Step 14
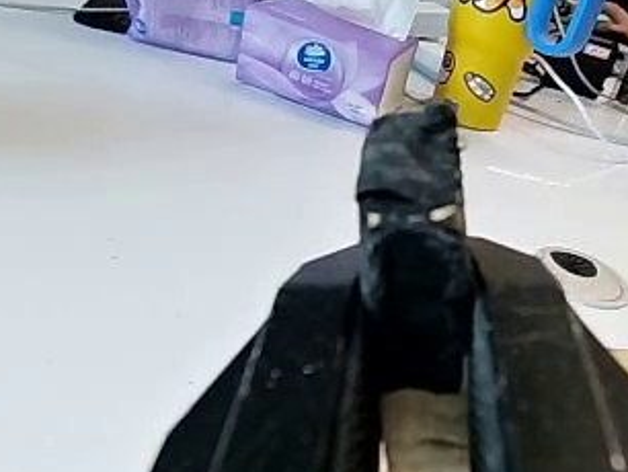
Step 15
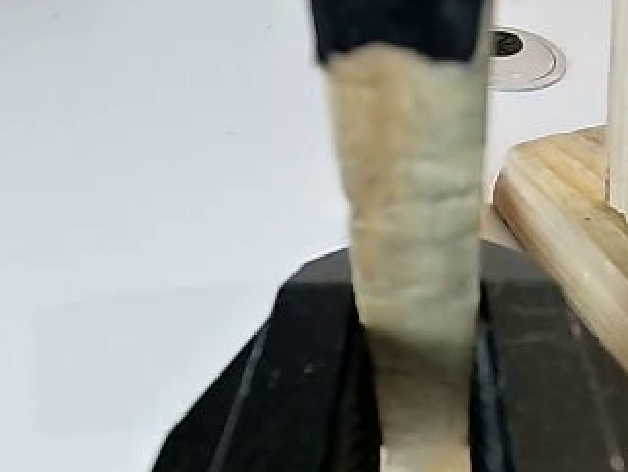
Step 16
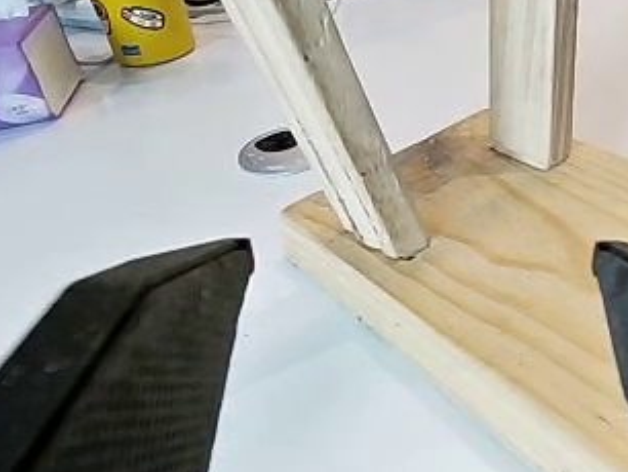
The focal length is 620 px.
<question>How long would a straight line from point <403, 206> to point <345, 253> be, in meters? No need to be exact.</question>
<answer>~0.03 meters</answer>
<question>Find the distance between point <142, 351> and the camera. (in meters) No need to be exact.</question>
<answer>~0.07 meters</answer>
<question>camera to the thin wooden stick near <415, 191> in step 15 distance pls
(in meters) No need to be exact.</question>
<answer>~0.06 meters</answer>
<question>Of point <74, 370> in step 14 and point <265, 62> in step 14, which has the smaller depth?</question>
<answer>Point <74, 370> in step 14</answer>
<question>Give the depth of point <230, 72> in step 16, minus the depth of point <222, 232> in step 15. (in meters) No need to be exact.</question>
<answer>0.31 meters</answer>
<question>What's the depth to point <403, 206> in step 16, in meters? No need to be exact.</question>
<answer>~0.22 meters</answer>
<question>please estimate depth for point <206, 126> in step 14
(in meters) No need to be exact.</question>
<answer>~0.38 meters</answer>
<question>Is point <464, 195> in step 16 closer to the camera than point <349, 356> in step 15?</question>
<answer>No</answer>
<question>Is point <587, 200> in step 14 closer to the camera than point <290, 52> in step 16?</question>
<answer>No</answer>
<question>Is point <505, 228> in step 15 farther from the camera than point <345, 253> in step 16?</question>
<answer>No</answer>
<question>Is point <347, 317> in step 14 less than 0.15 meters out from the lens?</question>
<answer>Yes</answer>
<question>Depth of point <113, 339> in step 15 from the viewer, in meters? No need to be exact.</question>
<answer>~0.17 meters</answer>
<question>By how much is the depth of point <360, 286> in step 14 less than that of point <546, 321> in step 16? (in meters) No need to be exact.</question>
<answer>0.11 meters</answer>
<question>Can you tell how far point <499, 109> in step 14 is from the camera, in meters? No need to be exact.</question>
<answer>~0.53 meters</answer>
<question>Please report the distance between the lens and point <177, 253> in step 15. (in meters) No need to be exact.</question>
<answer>~0.20 meters</answer>
